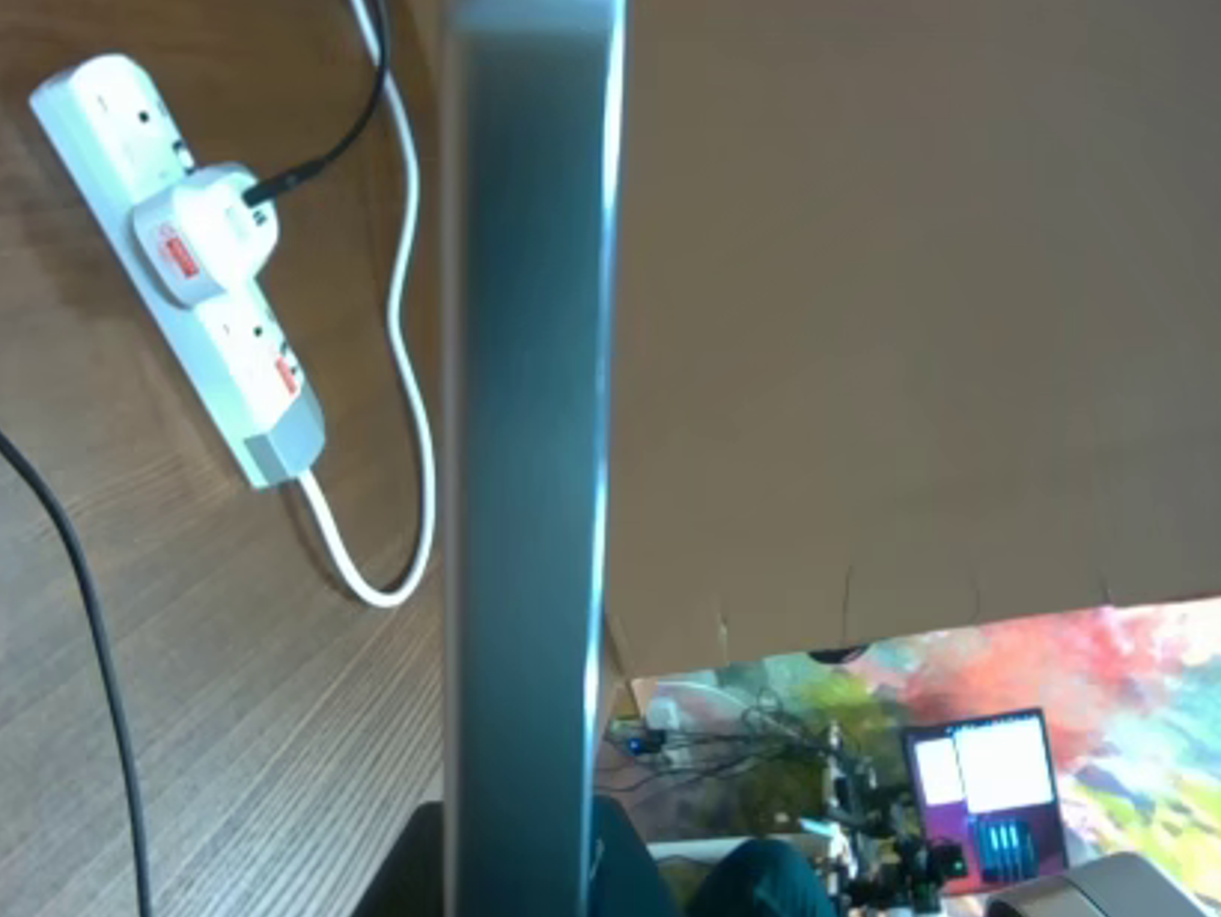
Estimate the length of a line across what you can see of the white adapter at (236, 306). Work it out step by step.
Actual size ≈ 20.5 cm
Endpoints: (94, 60), (321, 452)
Apparent size = √((321 − 94)² + (452 − 60)²) = 453 px
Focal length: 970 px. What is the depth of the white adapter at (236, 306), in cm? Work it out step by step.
Depth = focal length × actual size / apparent size = 970 × 20.5 / 453 = 43.9 cm
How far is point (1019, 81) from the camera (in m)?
0.699
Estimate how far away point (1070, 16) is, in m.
0.678
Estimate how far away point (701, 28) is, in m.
0.733
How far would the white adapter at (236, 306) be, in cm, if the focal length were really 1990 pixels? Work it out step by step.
Depth = focal length × actual size / apparent size = 1990 × 20.5 / 453 = 90.1 cm
